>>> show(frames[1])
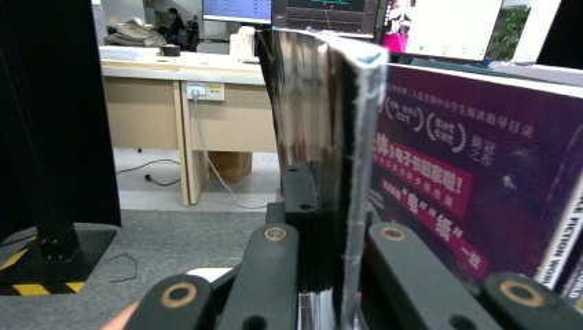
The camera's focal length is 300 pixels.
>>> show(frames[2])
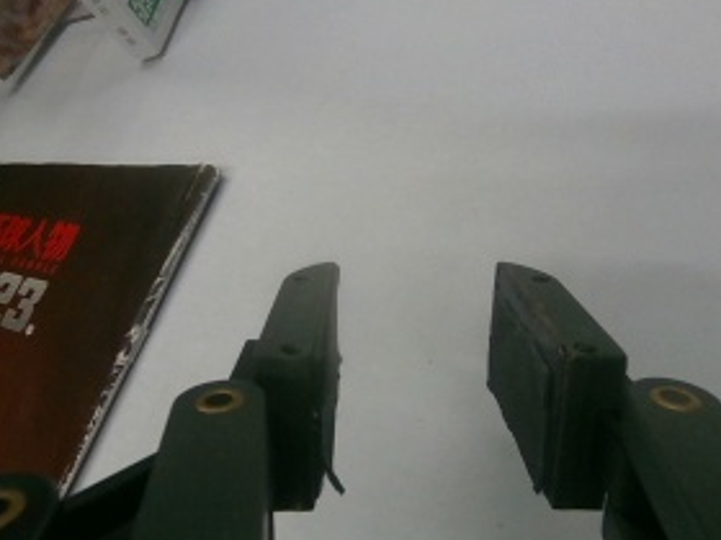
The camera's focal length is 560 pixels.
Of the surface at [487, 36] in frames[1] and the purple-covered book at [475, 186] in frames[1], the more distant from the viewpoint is the surface at [487, 36] in frames[1].
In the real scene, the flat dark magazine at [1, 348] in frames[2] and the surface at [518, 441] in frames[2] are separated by 0.21 meters, point to point.
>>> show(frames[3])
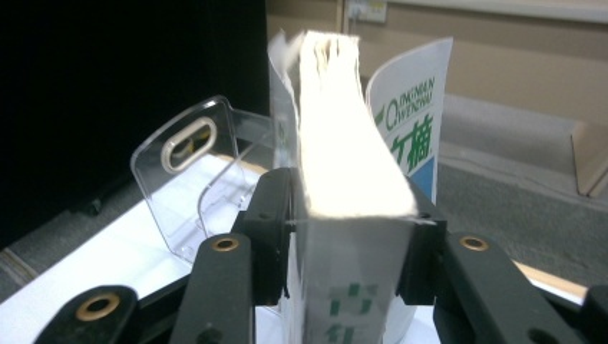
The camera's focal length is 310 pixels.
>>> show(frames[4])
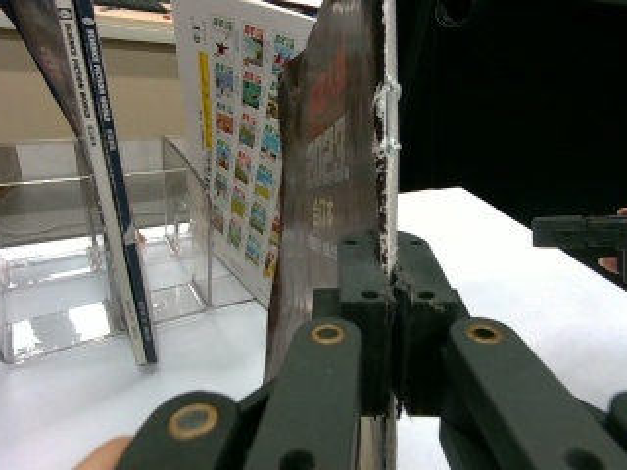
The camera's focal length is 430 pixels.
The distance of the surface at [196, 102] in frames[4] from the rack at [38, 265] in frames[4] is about 0.23 meters.
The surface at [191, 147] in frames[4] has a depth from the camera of 0.46 meters.
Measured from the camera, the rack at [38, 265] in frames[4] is 0.44 meters away.
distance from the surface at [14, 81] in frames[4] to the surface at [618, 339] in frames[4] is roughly 1.63 meters
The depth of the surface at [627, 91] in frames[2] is 0.16 meters.
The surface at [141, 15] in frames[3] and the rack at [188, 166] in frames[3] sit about 1.07 meters from each other.
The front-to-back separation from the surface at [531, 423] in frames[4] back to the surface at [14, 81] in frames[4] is 1.28 meters.
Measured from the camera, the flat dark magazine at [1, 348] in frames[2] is 0.22 meters away.
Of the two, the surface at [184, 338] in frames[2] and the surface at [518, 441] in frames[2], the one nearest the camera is the surface at [518, 441] in frames[2].
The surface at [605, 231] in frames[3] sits 1.20 meters from the camera.
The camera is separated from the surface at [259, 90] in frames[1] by 1.39 meters.
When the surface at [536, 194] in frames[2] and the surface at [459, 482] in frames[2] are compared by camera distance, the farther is the surface at [536, 194] in frames[2].
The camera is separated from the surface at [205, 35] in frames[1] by 4.04 meters.
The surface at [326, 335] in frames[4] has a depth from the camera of 0.07 meters.
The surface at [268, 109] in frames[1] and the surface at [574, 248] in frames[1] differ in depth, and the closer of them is the surface at [574, 248] in frames[1].
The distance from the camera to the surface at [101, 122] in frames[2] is 0.28 meters.
